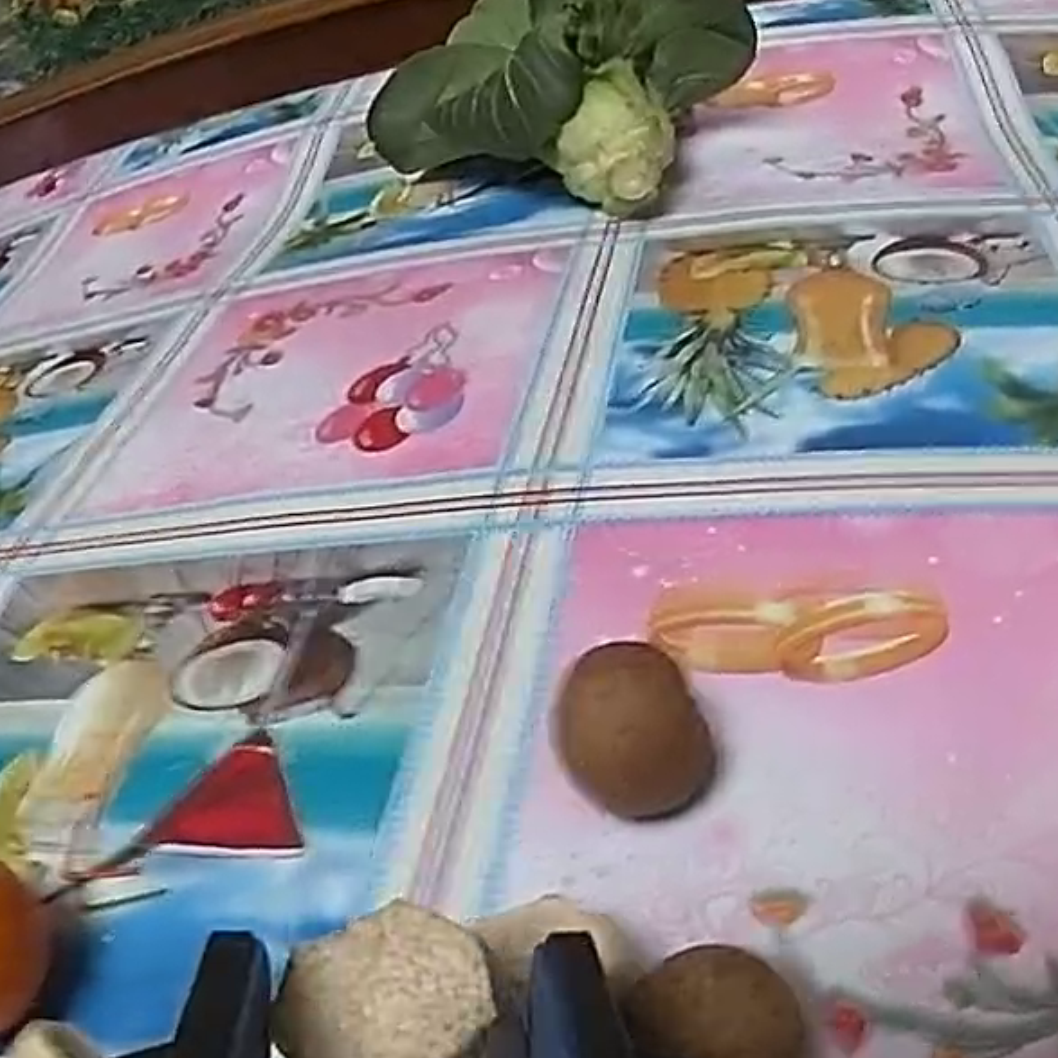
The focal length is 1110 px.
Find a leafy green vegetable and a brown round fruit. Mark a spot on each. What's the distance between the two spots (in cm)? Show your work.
Leafy green vegetable: pixel (568, 67), depth ≈ 31.6 cm
Brown round fruit: pixel (629, 727), depth ≈ 15.6 cm
Offset across the image ≈ 20.9 cm
Depth offset = 31.6 - 15.6 = 16.0 cm
Total distance = √(offset across the image² + depth offset²) = √(20.9² + 16.0²) = 26.3 cm
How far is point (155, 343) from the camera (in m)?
0.371
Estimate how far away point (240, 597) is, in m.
0.242
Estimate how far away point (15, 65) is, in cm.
126.0
